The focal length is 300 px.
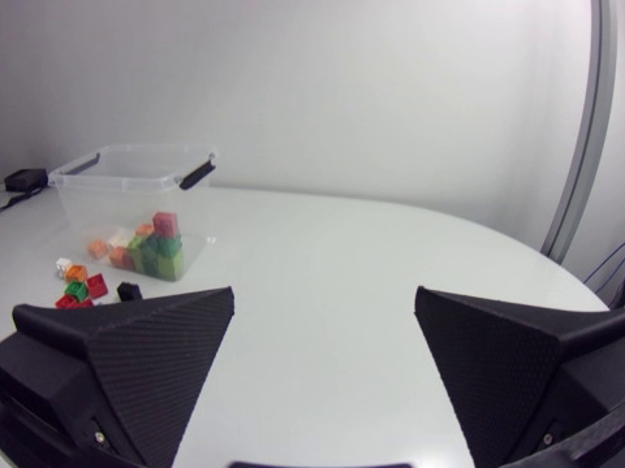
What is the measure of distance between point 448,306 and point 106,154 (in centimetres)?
65.0

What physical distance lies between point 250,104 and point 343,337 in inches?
23.40

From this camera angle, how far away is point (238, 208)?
0.68m

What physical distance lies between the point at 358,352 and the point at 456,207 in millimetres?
593

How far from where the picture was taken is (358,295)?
0.44 meters

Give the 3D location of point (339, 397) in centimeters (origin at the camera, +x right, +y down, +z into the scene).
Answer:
(2.7, 17.9, 28.8)

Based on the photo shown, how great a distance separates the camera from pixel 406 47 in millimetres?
577

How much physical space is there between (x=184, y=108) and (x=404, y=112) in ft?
1.91

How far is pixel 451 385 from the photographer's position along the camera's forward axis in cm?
7.5

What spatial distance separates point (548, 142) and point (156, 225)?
38.32 inches

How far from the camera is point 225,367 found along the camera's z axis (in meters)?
0.31

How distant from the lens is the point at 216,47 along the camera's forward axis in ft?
2.02

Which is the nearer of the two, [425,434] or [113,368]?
[113,368]

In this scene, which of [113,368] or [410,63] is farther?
[410,63]

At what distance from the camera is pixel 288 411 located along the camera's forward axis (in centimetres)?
27.0

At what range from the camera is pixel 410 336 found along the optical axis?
1.206 feet

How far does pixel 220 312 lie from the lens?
0.309 feet

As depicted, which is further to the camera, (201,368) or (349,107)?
(349,107)

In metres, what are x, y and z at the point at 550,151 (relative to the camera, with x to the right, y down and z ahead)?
(0.698, -0.236, 0.640)

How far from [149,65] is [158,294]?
2.134 ft

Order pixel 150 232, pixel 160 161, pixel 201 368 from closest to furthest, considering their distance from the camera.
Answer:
1. pixel 201 368
2. pixel 150 232
3. pixel 160 161

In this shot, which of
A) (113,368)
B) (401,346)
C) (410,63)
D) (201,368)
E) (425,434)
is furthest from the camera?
(410,63)

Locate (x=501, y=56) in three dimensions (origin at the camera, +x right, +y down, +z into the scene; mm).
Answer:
(482, -453, 542)
